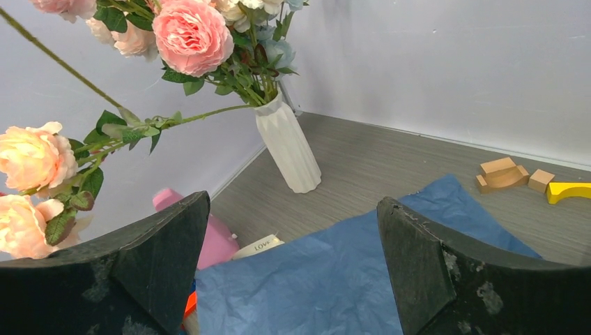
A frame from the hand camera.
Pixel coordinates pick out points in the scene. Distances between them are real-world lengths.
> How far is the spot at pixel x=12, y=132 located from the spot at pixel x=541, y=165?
Around 0.746 m.
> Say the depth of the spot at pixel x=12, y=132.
Estimated at 0.271 m.
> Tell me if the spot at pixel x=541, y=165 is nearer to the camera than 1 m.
yes
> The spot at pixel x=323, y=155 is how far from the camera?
Looks like 0.764 m.
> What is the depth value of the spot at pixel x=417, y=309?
Around 0.102 m.
